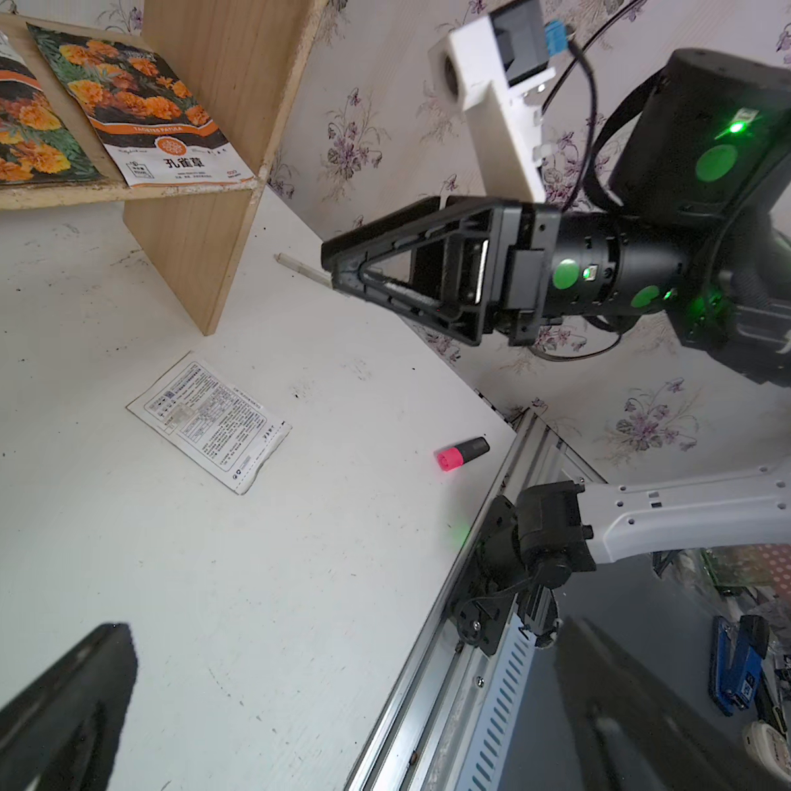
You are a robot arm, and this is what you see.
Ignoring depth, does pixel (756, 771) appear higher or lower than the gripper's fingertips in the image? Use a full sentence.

Pixel (756, 771) is lower in the image.

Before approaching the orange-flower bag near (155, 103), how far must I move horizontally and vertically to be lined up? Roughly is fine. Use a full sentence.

In its own frame, the gripper should go toward the orange-flower bag by 17 cm to the left and 12 cm up.

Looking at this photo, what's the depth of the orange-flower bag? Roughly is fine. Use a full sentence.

The scene depth at the orange-flower bag is 38 cm.

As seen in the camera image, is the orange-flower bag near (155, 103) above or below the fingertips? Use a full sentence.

The orange-flower bag near (155, 103) appears above the fingertips in the camera image.

